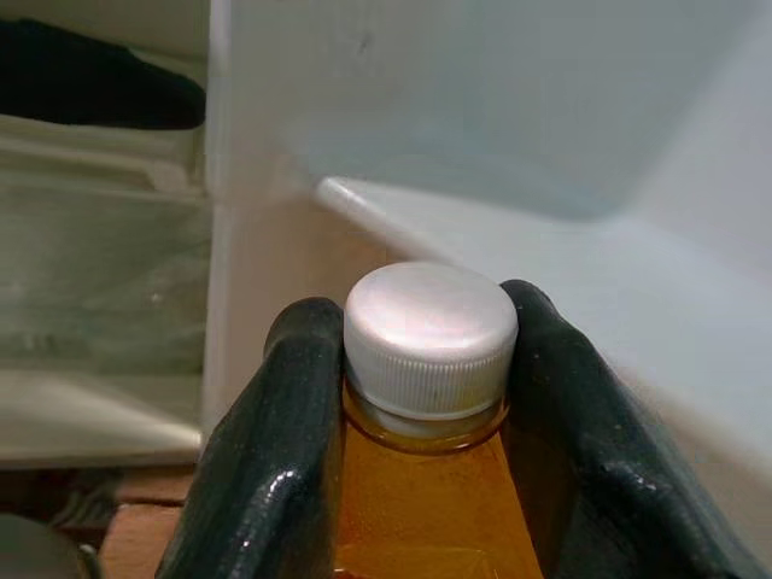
the white cap at <428, 332> grasp width:
26 millimeters
estimated depth of the white cap at <428, 332>:
71 millimeters
